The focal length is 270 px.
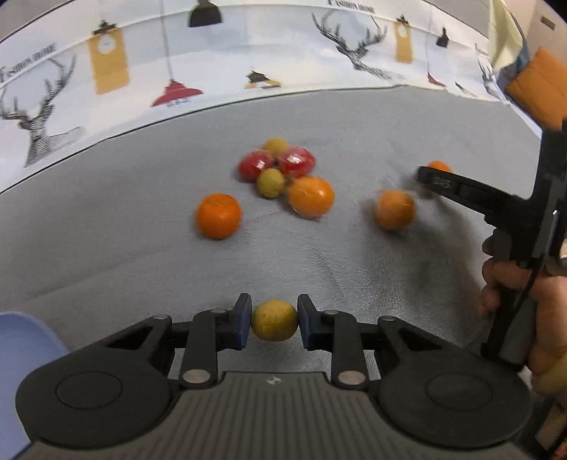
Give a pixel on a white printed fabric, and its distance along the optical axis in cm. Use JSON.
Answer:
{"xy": [213, 71], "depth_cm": 36.2}

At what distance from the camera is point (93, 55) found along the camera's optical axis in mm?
264

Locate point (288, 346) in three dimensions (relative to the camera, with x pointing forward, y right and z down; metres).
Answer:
(0.164, 0.008, 0.073)

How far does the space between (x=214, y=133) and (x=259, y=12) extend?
0.883ft

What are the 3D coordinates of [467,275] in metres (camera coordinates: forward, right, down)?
(0.197, 0.179, 0.037)

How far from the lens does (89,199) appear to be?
0.737 feet

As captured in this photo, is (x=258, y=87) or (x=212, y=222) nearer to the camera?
(x=212, y=222)

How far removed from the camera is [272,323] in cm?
12.4

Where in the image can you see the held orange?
[439,166]

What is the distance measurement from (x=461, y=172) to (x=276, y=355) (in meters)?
0.325

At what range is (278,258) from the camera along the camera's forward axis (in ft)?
0.665

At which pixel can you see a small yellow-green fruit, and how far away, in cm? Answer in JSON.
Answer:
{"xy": [275, 321], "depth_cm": 12.4}

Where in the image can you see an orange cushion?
(539,85)

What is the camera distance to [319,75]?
1.309 feet

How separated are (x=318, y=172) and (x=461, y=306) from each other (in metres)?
0.189

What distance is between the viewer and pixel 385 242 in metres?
0.216

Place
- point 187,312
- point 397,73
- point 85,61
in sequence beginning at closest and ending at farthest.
point 187,312 < point 85,61 < point 397,73

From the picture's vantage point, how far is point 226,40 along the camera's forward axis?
34.6 cm

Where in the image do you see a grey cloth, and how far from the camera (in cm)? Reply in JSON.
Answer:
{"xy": [319, 255], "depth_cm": 20.6}

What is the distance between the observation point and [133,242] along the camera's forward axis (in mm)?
202

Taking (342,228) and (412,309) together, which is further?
(342,228)

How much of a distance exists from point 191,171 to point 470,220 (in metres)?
0.309
